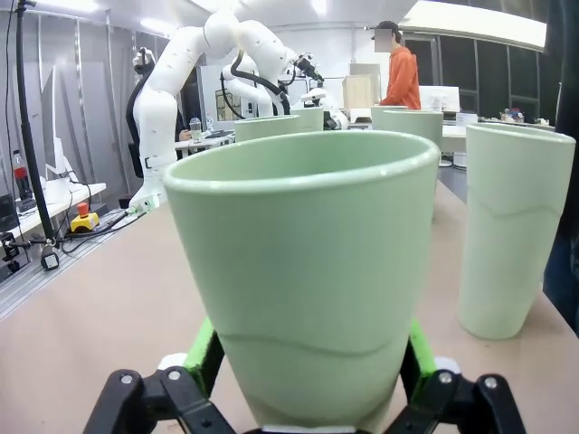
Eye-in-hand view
(1) Distance, the spot at column 549, row 110 to the spot at column 517, row 374 in cm?
Solution: The distance is about 684.7 cm.
(2) I need the actual distance from the spot at column 20, row 335 to the spot at column 502, row 396, not the on-screen one. Use cm.
Solution: 40.3 cm
(3) What's the 3D distance the spot at column 107, row 108 to the spot at column 120, row 165 in cm?
Solution: About 85.4 cm apart.
(4) Tell me the distance between the camera and the spot at column 107, row 108. Use cm.
Solution: About 377.7 cm from the camera.
(5) Tell me the distance from the viewpoint to the spot at column 120, row 165. Use cm.
Solution: Estimated at 423.1 cm.
